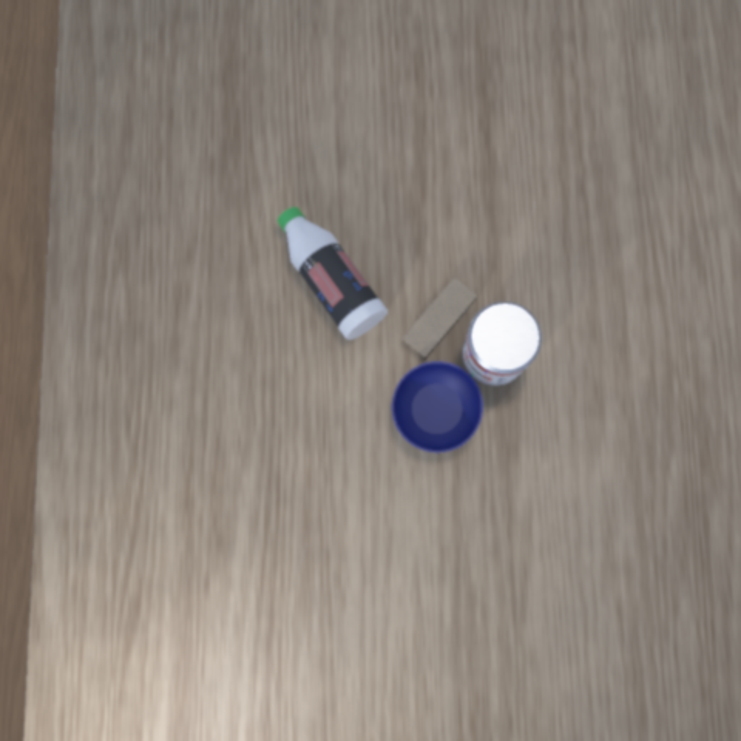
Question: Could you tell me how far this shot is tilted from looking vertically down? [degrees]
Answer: 9

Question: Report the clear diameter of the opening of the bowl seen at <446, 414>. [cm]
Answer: 9.6

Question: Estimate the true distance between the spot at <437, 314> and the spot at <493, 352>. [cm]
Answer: 12.1

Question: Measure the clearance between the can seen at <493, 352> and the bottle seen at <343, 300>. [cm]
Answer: 9.5

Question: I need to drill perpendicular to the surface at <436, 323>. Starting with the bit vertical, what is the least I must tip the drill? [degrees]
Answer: 0

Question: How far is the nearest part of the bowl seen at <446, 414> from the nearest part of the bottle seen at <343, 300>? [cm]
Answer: 7.2

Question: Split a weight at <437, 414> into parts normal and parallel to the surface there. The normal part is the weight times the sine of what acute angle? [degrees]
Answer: 90

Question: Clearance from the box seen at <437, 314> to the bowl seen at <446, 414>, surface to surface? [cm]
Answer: 1.1

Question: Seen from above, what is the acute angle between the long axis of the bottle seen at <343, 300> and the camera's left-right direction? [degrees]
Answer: 55

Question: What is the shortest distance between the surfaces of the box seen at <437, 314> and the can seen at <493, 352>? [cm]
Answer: 2.1

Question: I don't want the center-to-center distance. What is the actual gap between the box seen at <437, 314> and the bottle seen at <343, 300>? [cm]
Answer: 3.2

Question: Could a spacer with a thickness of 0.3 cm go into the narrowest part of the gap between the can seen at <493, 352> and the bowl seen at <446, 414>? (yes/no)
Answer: Yes

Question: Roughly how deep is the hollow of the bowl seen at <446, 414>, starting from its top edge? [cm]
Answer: 3.1

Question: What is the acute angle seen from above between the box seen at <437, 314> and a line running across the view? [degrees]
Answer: 50

